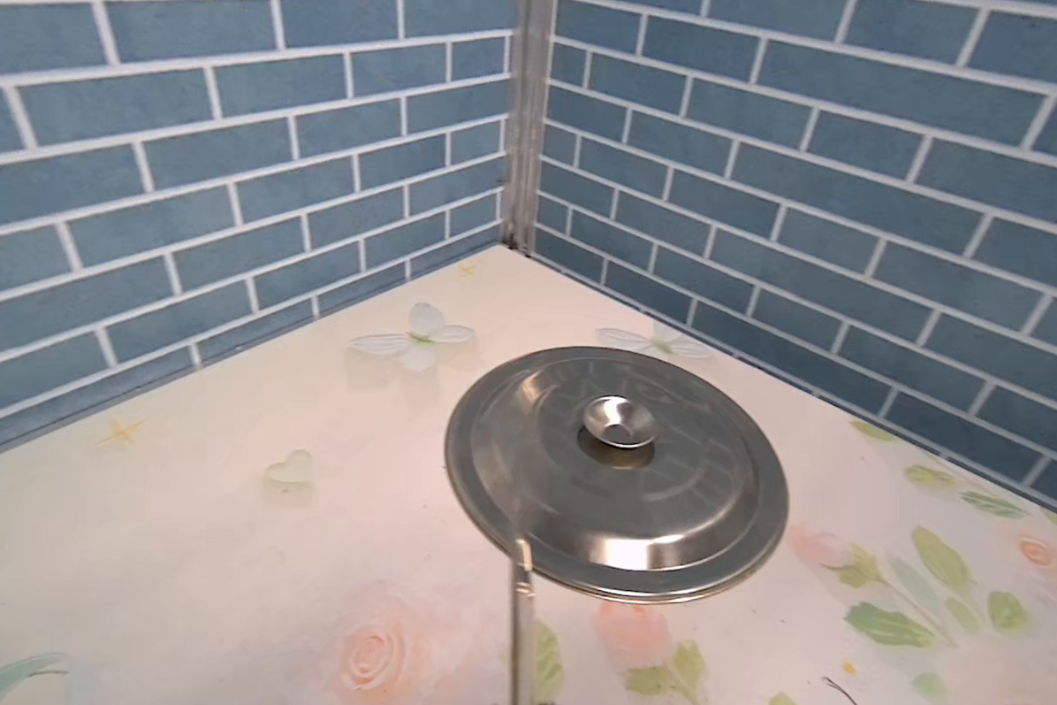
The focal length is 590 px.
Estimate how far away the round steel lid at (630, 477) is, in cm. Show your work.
Actual span ≈ 25.5 cm
Opposite edges: (448, 425), (784, 521)
Apparent span = √((784 − 448)² + (521 − 425)²) = 349 px
Depth = focal length × actual span / apparent span = 590 × 25.5 / 349 = 43.1 cm
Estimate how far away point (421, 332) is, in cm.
56.6
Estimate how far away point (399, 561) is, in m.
0.376
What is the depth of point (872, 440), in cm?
50.2
